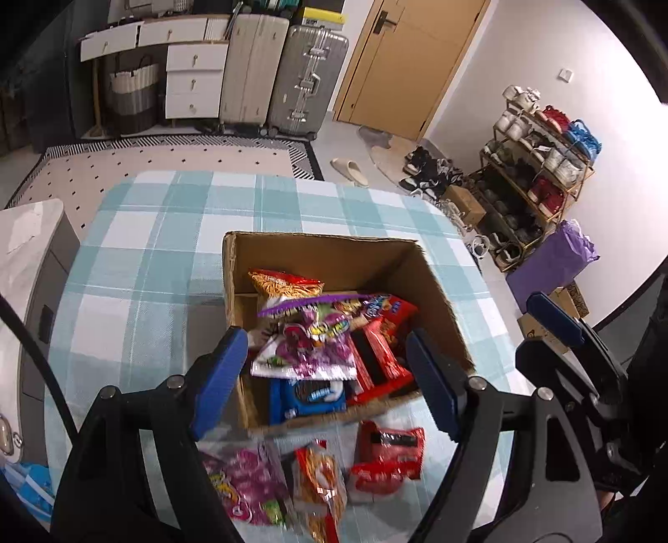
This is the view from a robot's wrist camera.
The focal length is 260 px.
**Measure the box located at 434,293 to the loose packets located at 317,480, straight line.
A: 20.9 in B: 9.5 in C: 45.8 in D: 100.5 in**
B: 9.5 in

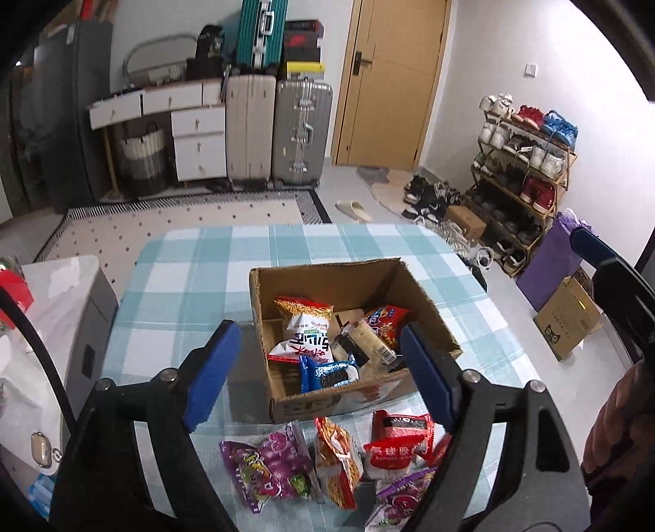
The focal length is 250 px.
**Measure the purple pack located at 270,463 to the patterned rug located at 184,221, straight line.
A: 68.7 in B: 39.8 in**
A: 68.7 in

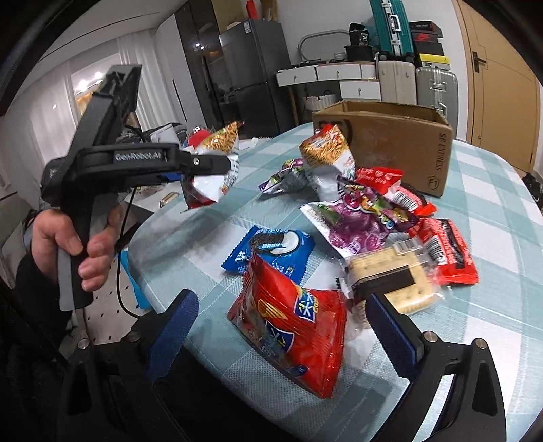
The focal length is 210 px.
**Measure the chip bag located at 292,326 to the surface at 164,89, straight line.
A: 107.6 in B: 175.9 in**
B: 175.9 in

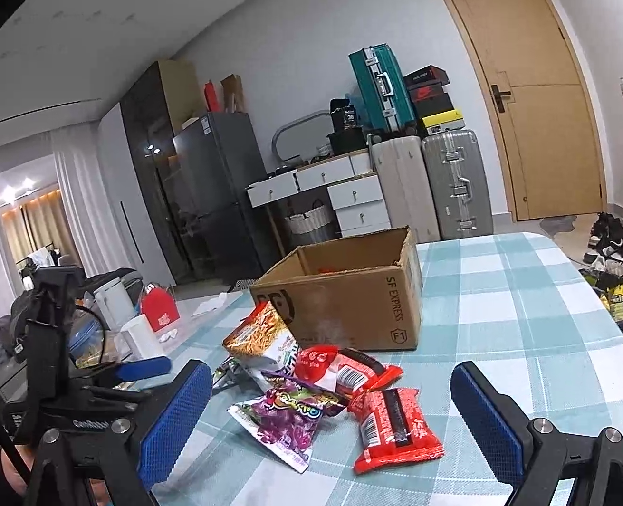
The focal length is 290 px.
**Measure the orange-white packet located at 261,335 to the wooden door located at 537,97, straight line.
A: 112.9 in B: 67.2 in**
A: 112.9 in

